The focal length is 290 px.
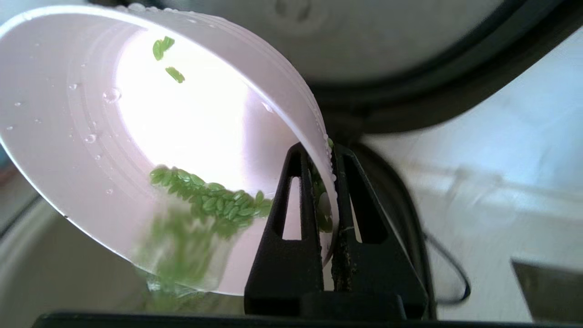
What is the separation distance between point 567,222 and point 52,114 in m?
0.69

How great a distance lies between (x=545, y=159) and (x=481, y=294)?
222 millimetres

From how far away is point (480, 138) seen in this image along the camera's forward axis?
1.356 feet

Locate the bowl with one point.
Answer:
[182,114]

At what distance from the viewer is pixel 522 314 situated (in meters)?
0.37

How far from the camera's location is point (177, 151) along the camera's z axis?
0.614 ft

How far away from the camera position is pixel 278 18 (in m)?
0.31

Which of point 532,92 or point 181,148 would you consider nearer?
point 181,148

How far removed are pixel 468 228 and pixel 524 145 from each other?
0.467ft

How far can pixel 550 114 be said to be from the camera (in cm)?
38.2

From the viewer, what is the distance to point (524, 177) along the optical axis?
0.45m

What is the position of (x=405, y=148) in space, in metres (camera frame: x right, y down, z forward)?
(0.166, -0.025, 0.434)

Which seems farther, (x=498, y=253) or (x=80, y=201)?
(x=498, y=253)

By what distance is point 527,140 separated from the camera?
16.11 inches

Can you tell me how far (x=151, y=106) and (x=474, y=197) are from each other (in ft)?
1.59

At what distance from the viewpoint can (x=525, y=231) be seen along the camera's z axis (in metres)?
0.46

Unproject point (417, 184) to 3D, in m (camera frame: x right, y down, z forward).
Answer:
(0.201, 0.031, 0.471)
